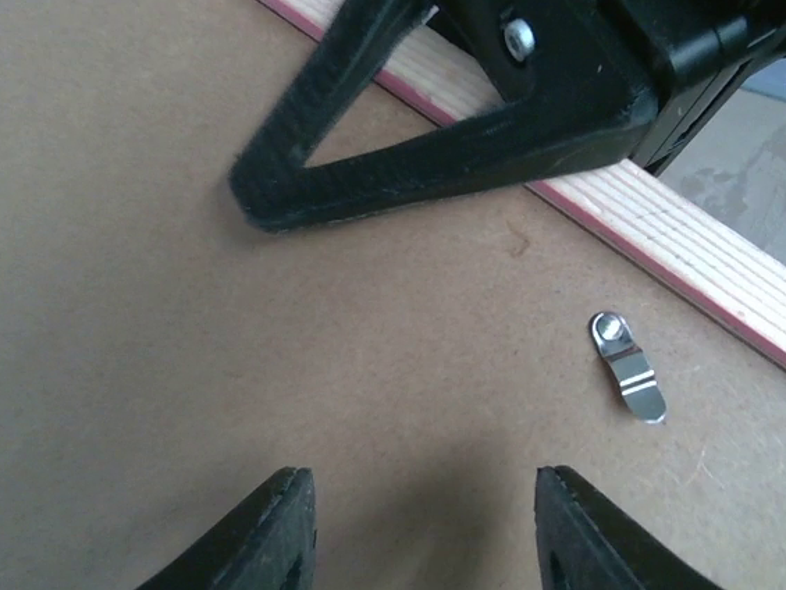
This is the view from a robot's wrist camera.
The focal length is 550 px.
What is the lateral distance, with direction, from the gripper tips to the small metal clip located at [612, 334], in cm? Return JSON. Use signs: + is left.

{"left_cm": -3.9}

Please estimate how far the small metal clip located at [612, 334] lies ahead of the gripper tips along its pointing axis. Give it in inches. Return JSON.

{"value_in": 1.1}

